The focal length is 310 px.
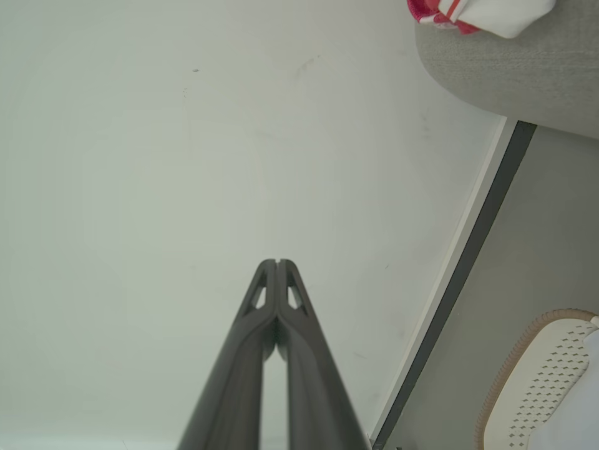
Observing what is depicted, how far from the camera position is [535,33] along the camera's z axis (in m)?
0.203

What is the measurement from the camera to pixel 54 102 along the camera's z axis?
46.2 cm

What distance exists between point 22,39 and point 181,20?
238 millimetres

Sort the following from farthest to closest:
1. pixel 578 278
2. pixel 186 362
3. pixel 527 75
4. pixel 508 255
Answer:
pixel 186 362, pixel 508 255, pixel 578 278, pixel 527 75

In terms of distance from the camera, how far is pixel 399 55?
1.651 ft

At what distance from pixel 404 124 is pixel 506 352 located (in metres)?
0.479

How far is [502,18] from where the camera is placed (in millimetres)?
196

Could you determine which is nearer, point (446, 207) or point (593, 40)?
point (593, 40)

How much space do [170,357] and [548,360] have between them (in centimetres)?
73.4

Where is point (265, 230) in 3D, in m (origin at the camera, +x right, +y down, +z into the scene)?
(-0.069, 0.012, 0.598)

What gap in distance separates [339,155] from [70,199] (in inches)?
19.42

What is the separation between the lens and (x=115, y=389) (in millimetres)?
728

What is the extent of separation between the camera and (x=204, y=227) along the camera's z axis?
58.1 cm

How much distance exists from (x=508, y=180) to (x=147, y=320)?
81.0 centimetres

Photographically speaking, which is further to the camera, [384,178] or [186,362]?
[186,362]

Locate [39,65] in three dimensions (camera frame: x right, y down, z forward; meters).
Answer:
(-0.395, -0.244, 0.439)

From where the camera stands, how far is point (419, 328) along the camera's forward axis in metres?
0.751

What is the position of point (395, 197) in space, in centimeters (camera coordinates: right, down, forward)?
(18.3, -5.2, 60.3)

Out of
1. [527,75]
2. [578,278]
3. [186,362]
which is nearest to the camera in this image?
[527,75]

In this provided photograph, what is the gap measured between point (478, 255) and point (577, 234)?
0.679 feet

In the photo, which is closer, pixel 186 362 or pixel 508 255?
pixel 508 255

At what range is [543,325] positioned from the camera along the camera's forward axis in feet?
1.186

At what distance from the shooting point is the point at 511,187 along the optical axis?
618 mm
